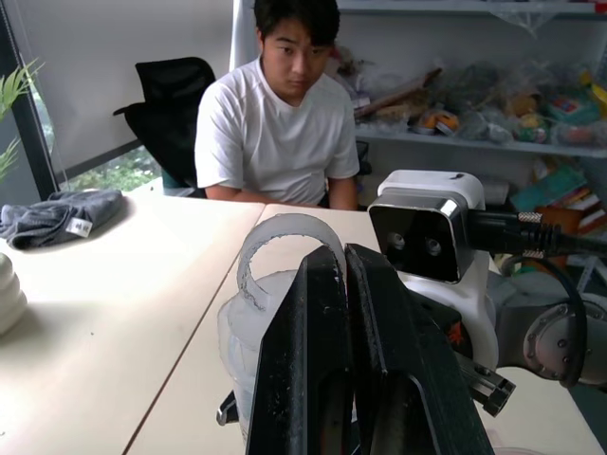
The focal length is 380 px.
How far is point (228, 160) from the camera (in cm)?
97.3
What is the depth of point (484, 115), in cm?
146.2
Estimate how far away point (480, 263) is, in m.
0.18
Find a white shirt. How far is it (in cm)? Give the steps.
Location: (268, 147)
Edge pixels: (198, 118), (354, 145)
Size in pixels = sqrt((354 - 198)**2 + (145 - 118)**2) = 158 px
True size ~ 45.6 cm
Depth = focal length * true size / size in pixels = 380 * 45.6 / 158 = 109.7 cm
